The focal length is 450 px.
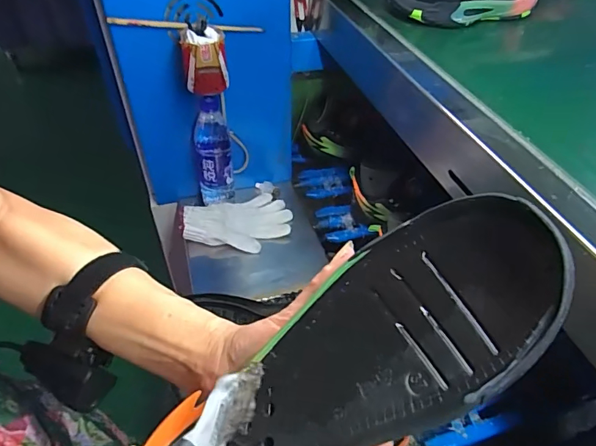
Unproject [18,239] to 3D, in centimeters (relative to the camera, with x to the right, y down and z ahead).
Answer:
(-20.2, 1.2, 34.3)

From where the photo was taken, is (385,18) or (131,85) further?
(131,85)

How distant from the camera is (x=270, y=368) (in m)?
0.27

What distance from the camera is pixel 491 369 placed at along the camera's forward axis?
0.20m

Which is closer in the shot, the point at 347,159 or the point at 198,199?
the point at 198,199

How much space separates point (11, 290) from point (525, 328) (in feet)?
1.15

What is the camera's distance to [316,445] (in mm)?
235

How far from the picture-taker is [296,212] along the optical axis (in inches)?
35.25

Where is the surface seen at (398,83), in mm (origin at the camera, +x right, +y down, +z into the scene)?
(120, -165, 518)

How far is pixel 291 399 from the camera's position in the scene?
0.843 ft

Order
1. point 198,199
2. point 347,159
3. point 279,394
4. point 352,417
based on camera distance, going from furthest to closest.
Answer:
point 347,159, point 198,199, point 279,394, point 352,417

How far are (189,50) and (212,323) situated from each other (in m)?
0.49

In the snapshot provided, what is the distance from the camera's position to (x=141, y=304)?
12.82 inches

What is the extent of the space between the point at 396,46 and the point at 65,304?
18.77 inches

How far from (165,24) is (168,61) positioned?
0.06 m

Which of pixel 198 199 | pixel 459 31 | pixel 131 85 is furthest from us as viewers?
pixel 198 199

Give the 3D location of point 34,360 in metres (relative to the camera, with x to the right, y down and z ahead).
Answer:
(-0.197, 0.104, 0.357)

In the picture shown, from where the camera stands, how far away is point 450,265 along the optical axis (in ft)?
0.77

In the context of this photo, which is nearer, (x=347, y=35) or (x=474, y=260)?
(x=474, y=260)

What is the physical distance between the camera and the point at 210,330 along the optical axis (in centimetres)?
31.2

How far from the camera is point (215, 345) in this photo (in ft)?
0.99

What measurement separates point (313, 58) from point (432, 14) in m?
0.25

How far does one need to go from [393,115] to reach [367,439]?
40.9cm
